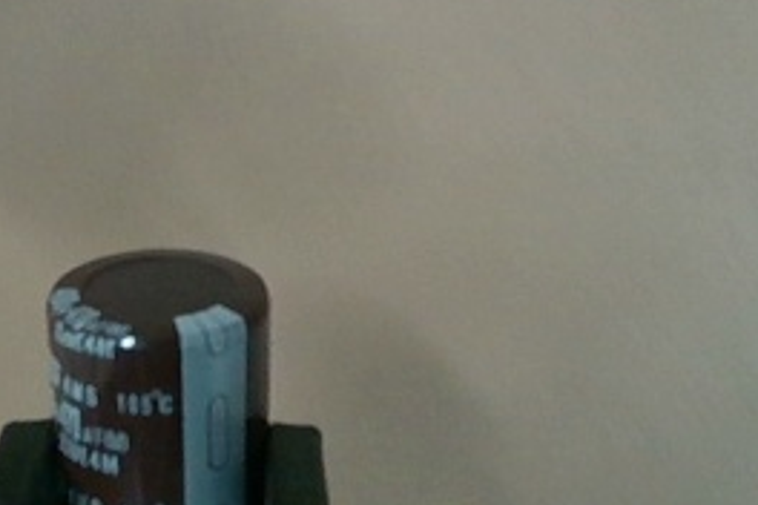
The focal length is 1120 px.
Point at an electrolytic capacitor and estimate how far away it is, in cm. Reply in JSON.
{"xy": [150, 325], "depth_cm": 14.2}
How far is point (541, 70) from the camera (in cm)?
21.8
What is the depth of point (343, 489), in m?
0.237
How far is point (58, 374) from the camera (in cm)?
14.9
